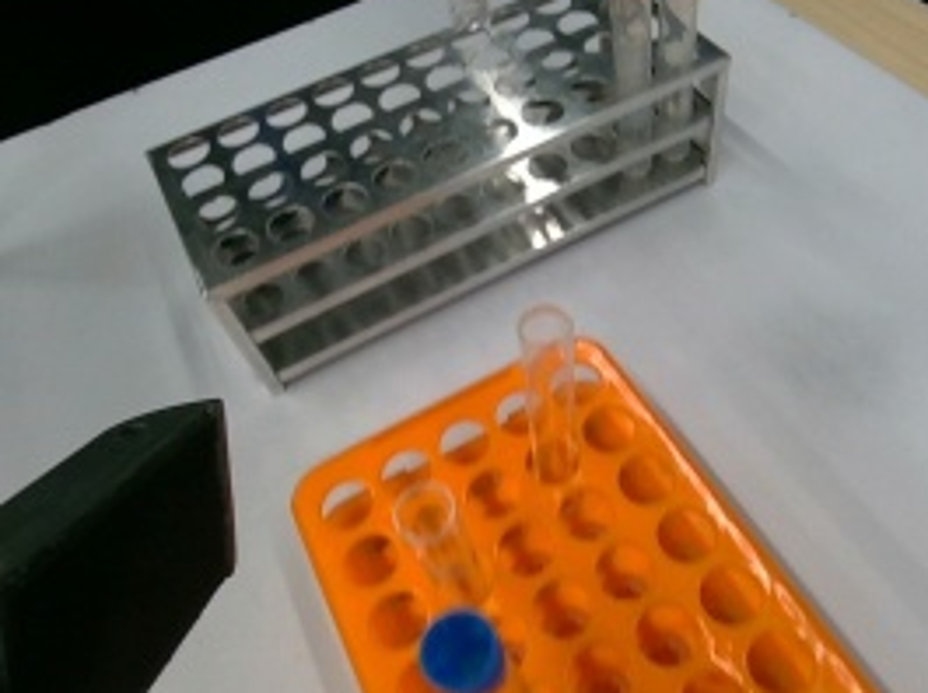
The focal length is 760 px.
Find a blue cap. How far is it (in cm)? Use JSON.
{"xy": [460, 645], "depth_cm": 15.4}
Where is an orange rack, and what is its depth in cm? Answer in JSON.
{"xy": [670, 638], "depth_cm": 22.4}
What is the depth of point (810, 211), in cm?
37.4
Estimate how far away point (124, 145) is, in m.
0.46
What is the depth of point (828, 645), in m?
0.21
